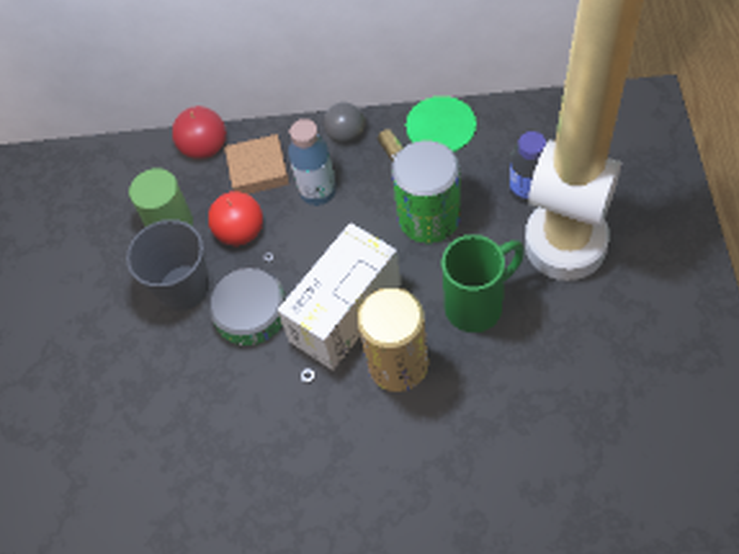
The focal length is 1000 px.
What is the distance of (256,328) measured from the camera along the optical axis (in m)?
1.10

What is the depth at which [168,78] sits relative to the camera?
1.69 m

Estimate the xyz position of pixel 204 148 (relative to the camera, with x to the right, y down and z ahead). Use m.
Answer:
(-0.201, -0.158, 1.221)

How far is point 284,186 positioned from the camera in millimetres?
1229

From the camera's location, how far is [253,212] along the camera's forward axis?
3.799 feet

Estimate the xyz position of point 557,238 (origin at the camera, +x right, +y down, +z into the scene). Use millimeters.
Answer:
(207, -43, 1094)

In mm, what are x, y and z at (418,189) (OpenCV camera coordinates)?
(53, -95, 1078)

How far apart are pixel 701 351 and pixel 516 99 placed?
0.40 metres

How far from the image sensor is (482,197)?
119.5 cm

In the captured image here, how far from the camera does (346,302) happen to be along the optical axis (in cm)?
105.5

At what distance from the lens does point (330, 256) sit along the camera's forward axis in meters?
1.08

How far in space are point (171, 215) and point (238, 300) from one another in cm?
13.2

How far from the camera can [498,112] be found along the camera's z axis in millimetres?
1254

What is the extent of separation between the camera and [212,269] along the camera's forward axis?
118.2 cm

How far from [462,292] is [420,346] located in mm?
71
